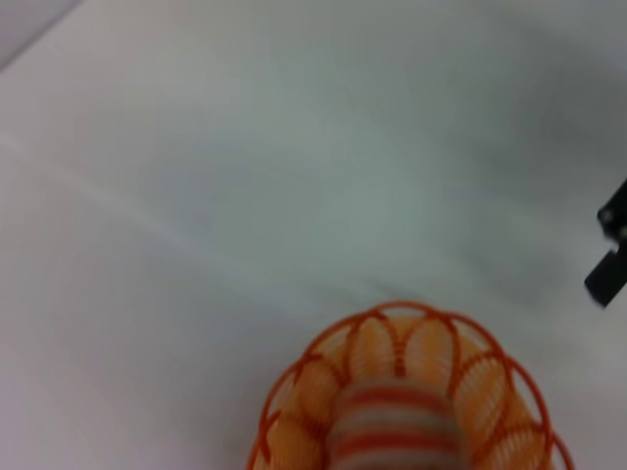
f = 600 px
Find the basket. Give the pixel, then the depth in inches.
(324, 356), 12.5 inches
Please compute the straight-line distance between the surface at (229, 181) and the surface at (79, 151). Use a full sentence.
A string stretched from the surface at (229, 181) to the surface at (79, 151) would measure 3.7 inches.
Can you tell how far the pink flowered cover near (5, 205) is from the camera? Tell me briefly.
I don't see a pink flowered cover.
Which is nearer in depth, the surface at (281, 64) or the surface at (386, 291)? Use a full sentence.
Between the surface at (386, 291) and the surface at (281, 64), the nearer to the camera turns out to be the surface at (386, 291).
